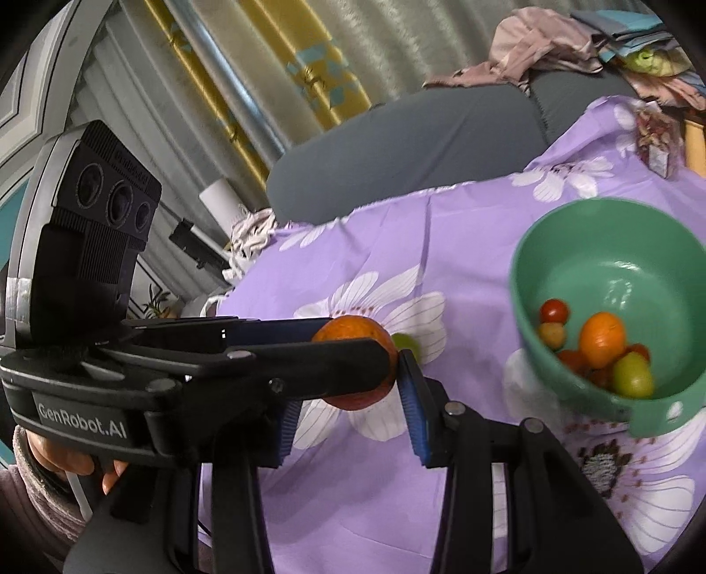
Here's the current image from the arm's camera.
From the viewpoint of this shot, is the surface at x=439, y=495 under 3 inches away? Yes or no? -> no
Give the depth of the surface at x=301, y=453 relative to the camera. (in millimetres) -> roughly 228 millimetres
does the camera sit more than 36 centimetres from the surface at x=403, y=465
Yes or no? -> no
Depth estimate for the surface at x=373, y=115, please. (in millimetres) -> roughly 559 millimetres
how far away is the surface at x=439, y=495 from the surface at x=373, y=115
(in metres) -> roughly 0.703 metres
